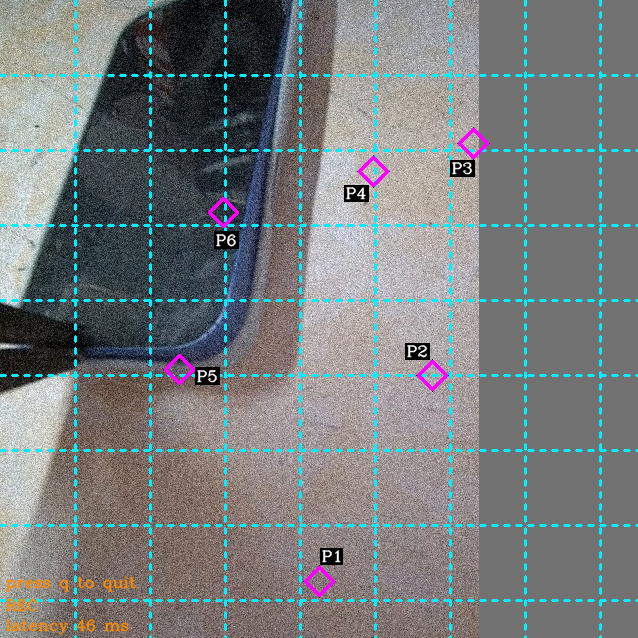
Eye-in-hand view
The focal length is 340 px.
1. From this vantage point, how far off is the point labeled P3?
88 millimeters
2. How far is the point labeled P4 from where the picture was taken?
94 millimeters
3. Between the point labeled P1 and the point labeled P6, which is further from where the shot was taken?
the point labeled P6
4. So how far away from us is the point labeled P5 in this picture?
88 millimeters
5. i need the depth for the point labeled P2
70 millimeters
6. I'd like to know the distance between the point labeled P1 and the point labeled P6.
85 millimeters
